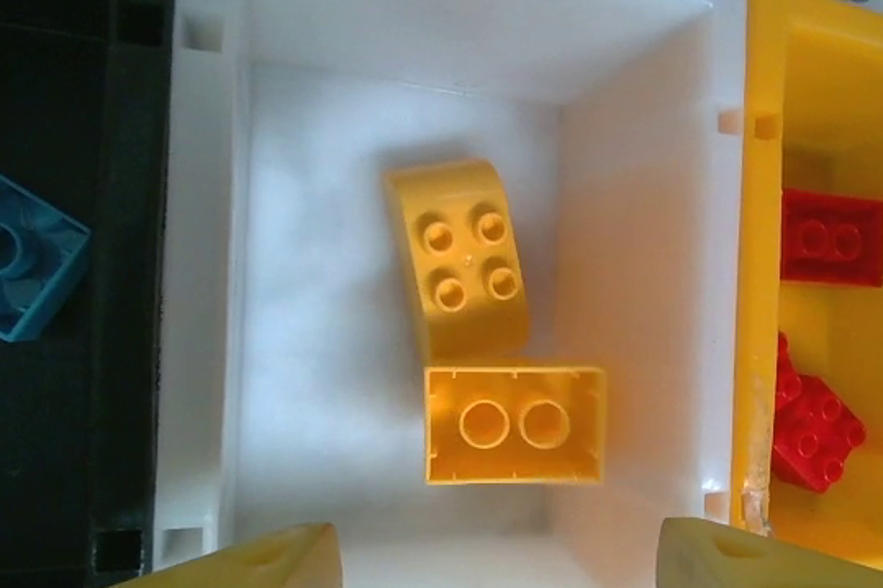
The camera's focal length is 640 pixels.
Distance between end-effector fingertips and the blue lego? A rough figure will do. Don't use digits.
fourteen centimetres

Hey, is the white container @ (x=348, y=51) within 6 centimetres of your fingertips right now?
nope

